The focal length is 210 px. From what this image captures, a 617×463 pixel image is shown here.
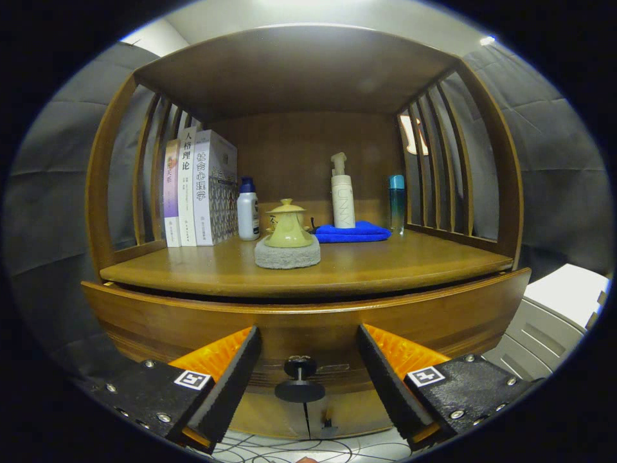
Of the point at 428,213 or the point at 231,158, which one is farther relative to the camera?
the point at 231,158

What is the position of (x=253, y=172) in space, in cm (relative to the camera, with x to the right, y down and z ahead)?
(-13.4, -16.7, 48.6)

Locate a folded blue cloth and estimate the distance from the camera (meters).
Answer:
[352, 232], 0.341 meters

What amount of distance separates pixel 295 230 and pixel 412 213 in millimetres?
349

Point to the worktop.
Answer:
(376, 263)

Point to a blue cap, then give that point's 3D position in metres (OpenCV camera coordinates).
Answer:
[247,185], at (-0.114, -0.101, 0.378)

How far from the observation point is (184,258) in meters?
0.252

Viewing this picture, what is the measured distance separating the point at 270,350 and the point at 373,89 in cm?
51.9

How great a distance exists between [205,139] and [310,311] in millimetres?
368

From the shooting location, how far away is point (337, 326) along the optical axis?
0.135 metres

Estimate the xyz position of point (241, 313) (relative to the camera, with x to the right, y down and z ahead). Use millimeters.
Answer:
(-47, 66, 133)

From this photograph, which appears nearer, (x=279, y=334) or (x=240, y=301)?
(x=279, y=334)

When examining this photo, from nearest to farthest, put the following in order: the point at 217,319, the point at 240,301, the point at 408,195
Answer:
the point at 217,319 < the point at 240,301 < the point at 408,195

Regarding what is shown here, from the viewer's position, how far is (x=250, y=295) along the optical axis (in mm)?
162

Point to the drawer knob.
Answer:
(300, 379)

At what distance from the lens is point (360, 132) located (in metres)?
0.472

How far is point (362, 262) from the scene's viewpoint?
0.732 ft

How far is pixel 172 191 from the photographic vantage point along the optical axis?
1.054 ft

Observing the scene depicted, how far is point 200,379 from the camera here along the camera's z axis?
0.195ft

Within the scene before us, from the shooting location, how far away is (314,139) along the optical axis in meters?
0.476

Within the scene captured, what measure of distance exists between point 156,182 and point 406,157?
544mm

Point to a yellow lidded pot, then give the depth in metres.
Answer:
[288, 225], 0.241 metres

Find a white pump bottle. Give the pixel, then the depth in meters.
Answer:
[342,193], 0.409 meters
